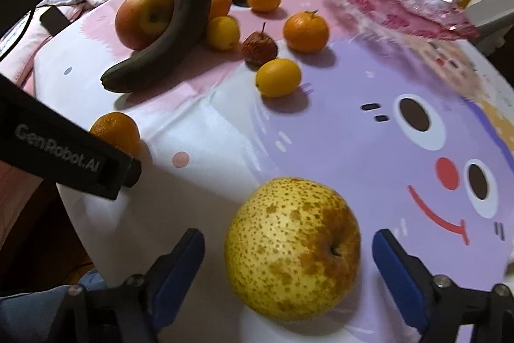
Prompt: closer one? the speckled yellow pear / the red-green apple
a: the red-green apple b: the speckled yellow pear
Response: b

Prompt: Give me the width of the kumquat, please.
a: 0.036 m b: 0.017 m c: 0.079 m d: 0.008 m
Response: a

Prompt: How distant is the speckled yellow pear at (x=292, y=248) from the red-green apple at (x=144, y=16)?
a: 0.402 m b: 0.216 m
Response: b

